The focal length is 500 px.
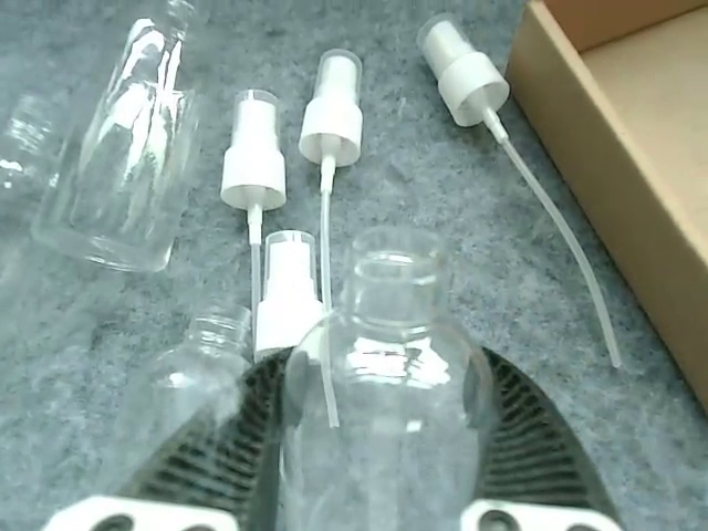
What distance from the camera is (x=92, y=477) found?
0.542ft

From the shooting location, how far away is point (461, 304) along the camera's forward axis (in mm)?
180

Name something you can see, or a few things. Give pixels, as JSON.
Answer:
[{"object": "clear bottle", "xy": [388, 422]}]

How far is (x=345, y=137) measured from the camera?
0.590ft

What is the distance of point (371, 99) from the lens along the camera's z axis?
207mm

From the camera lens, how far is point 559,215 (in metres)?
0.179

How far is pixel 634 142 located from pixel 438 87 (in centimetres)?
7.8

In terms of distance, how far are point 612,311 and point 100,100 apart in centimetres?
21.9

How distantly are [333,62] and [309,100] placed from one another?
1.9 cm

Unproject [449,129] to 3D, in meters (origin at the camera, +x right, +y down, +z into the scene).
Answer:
(0.033, -0.055, 0.202)

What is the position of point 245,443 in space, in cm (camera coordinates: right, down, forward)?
(-2.2, 3.2, 9.1)

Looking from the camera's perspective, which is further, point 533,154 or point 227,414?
point 533,154

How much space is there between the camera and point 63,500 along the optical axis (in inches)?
6.42

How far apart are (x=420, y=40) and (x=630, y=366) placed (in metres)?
0.148

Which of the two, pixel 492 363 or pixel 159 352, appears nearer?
pixel 492 363

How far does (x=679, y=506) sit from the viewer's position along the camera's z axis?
0.521 feet

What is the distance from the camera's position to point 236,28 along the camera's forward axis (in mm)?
219

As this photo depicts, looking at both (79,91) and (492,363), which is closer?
(492,363)
